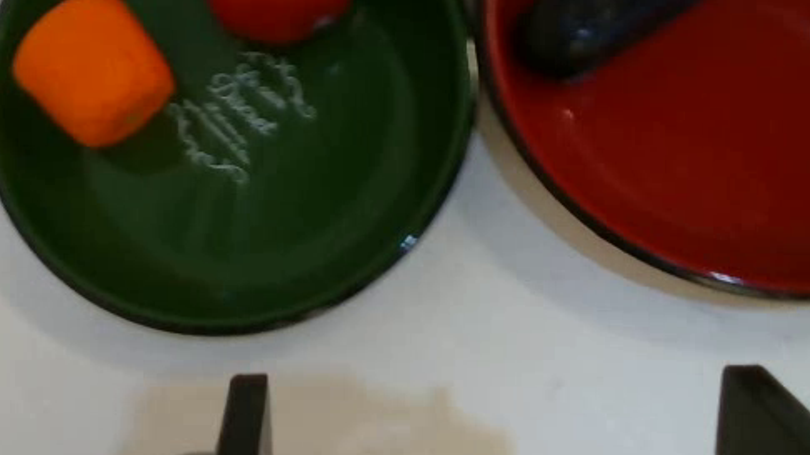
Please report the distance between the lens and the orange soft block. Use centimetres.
43 cm.
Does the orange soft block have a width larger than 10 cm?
Nope.
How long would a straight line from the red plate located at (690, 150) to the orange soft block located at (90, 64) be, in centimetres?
26 cm.
